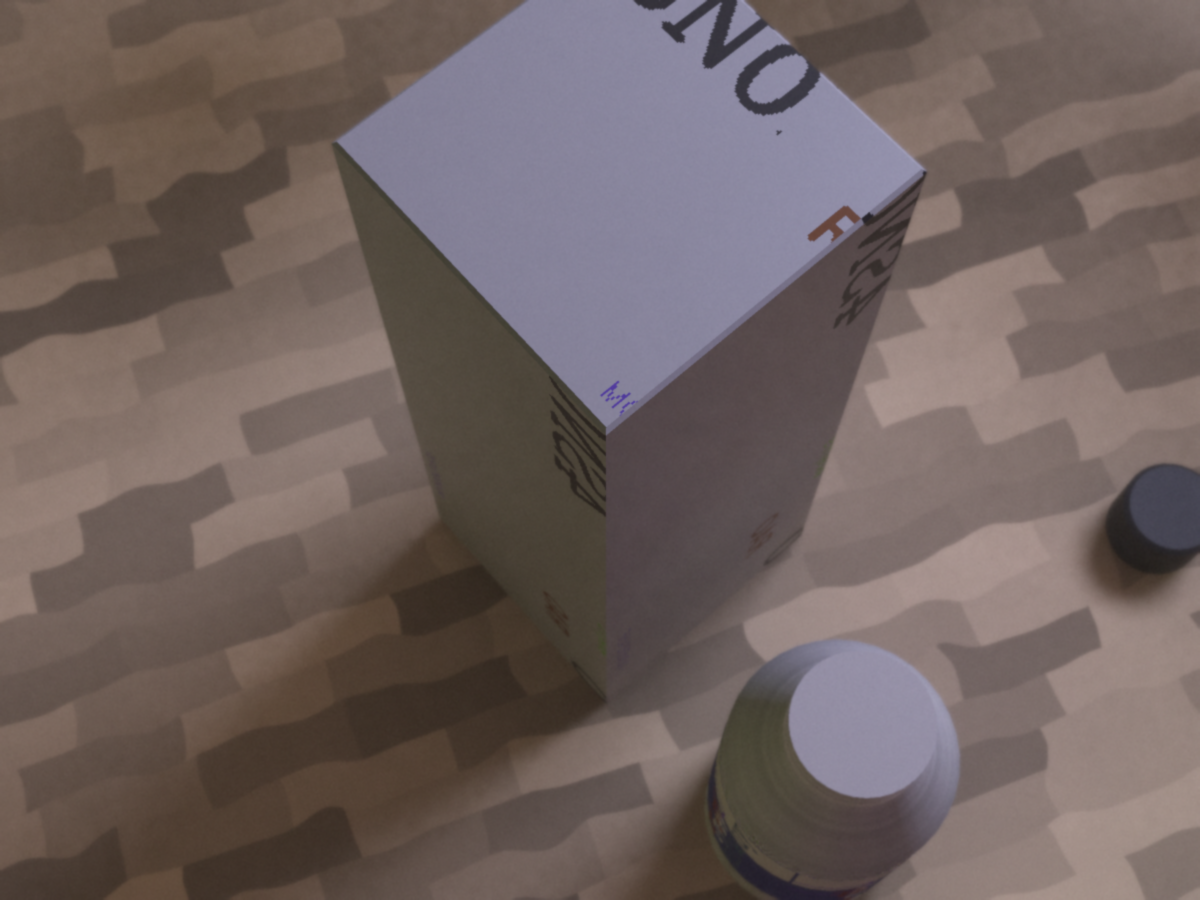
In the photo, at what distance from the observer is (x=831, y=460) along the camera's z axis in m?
0.487

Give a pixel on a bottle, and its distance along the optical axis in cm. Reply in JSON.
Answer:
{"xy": [830, 772], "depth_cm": 34.5}

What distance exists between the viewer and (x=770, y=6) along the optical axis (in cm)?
54.0

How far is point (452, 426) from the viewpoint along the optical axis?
0.374 metres

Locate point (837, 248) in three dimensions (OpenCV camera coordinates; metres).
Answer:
(0.039, -0.033, 0.286)

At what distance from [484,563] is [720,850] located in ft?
0.327

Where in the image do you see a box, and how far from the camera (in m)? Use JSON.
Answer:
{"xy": [626, 302], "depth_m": 0.281}

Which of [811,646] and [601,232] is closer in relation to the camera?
[601,232]

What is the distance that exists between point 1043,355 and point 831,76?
0.110 m

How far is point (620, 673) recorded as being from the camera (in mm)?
442

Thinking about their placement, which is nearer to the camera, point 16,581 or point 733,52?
point 733,52

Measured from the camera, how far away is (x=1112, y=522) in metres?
0.472

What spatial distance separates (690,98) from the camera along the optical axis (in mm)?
294

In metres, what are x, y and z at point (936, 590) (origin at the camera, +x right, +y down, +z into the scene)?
(0.093, 0.039, 0.474)

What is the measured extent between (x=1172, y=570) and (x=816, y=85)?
0.767 ft

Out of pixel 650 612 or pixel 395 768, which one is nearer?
pixel 650 612

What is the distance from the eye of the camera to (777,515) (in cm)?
43.0

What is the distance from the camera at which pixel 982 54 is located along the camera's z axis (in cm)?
53.4

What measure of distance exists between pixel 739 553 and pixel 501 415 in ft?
0.405
